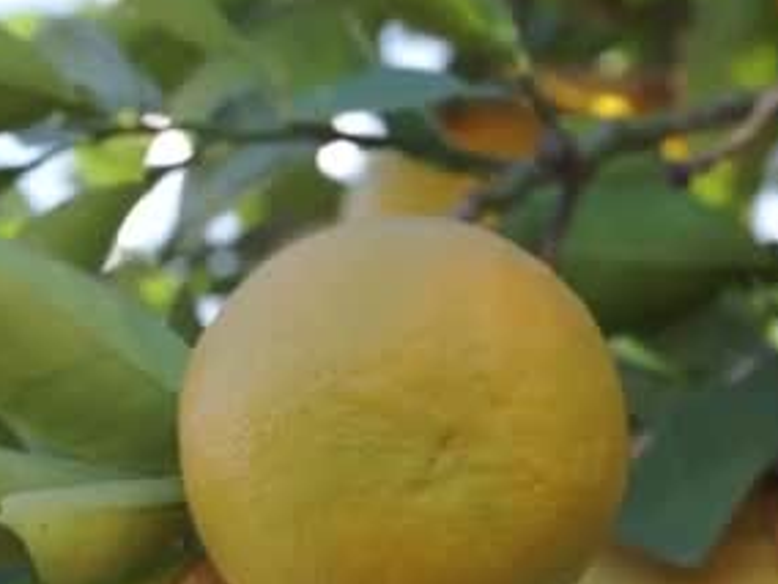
How far apart, point to point, are pixel x=365, y=412 and the orange seen at x=404, y=437 (centimetres)?
0.8
what is distance of the orange seen at x=404, y=437 to the camera
(Unit: centimetres)
68.1
Depth check: which is nearer the camera, pixel x=365, y=412 or pixel x=595, y=228?
pixel x=365, y=412
How far into the scene is pixel x=535, y=352, counting from the camera (centimetres)?
69.4
Range to pixel x=269, y=418 (centimetres)?
67.9
Distance between pixel x=535, y=352 and pixel x=595, y=228 please
(Unit: centimetres)
23.1
